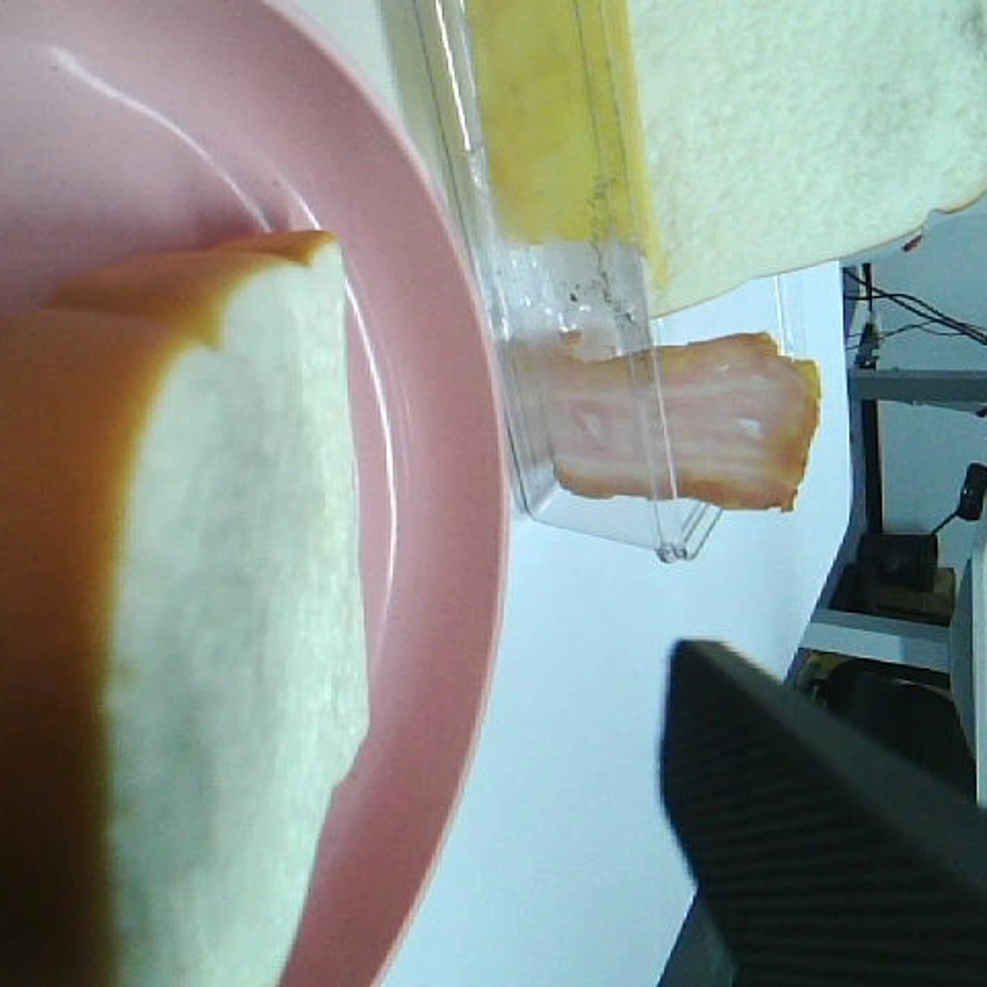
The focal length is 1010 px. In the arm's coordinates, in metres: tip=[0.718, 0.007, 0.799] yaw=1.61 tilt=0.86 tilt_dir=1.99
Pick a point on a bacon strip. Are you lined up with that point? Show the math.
Bacon strip: pixel (739, 401)
Spot straight below the gripper: (11, 608)
Gap right in the picture: about 0.162 m
Gap up in the picture: about 0.035 m
Picture right, in the arm's axes = (cos(yaw), sin(yaw)) = (cos(1.61), sin(1.61)) = (-0.039, 0.999)
Picture up, in the arm's axes = (-sin(yaw), cos(yaw)) = (-0.999, -0.039)
Move = gap right * picture right + gap up * picture up = 0.162 * (-0.039, 0.999) + 0.035 * (-0.999, -0.039) = (-0.041, 0.160) m
Goal = tip + move = (0.718, 0.007) + (-0.041, 0.160) = (0.677, 0.167) m
Length of the move = sqrt((-0.041)^2 + 0.160^2) = 0.165 m
Lined up (within 0.02 m)? 0.165 >= 0.02, so no
